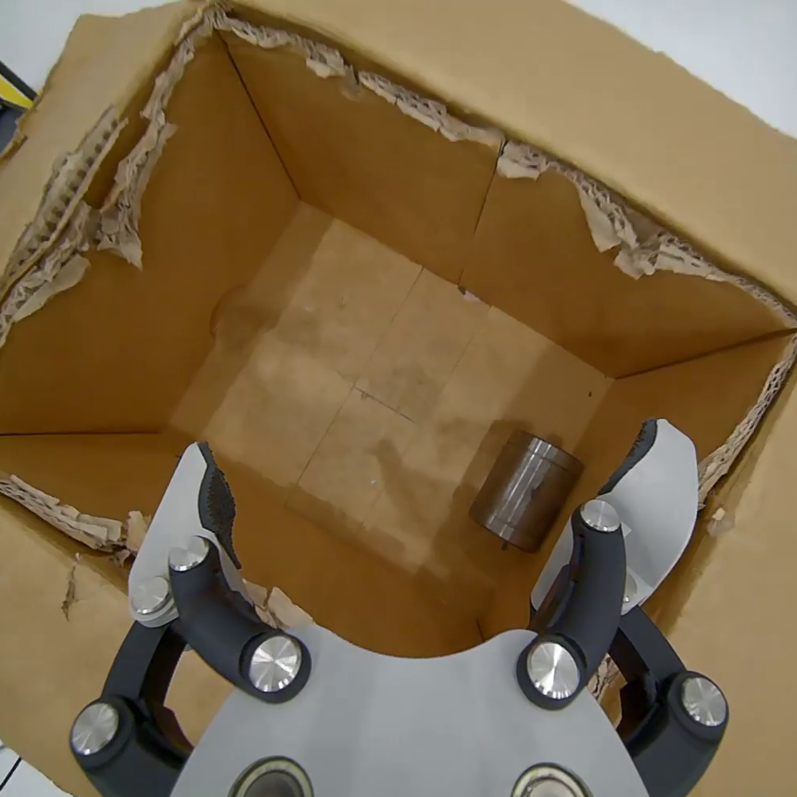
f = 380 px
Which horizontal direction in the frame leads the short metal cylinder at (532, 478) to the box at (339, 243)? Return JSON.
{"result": "left"}

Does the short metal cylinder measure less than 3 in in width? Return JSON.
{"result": true}

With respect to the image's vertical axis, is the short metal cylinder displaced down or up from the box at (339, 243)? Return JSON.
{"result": "down"}

